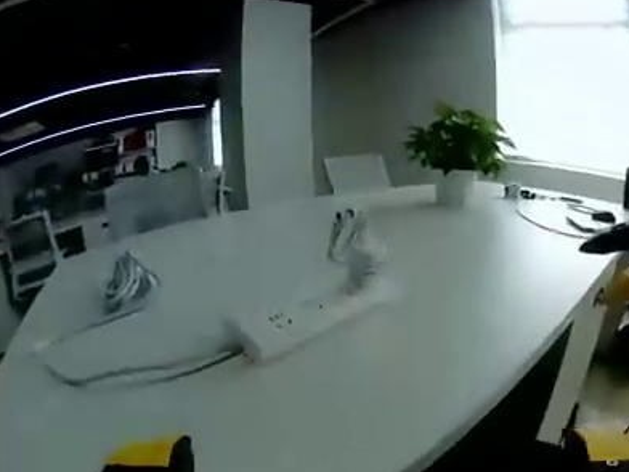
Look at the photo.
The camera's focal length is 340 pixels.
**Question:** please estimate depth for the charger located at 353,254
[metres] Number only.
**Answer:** 0.410

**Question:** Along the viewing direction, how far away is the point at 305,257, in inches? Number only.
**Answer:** 25.7

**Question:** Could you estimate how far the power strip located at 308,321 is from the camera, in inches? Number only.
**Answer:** 14.6

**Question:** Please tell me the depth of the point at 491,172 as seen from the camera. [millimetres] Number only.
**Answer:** 1023

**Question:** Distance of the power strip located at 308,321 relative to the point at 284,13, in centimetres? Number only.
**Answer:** 324.0

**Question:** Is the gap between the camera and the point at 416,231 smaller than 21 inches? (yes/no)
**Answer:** No.

